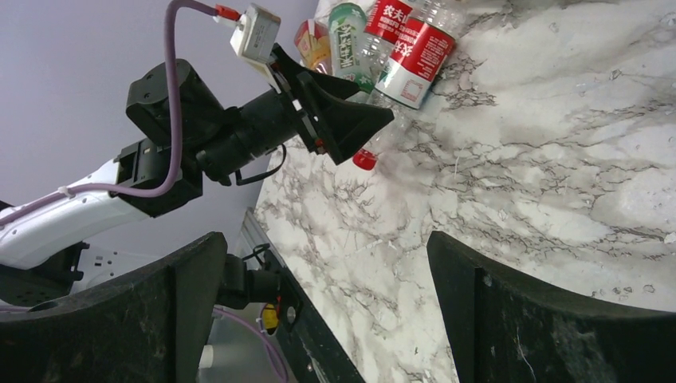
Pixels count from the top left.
Vector, fingertips to the bottle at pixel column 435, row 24, camera axes x forward, y left, z up, cm. 25.8, -12.0, 21.9
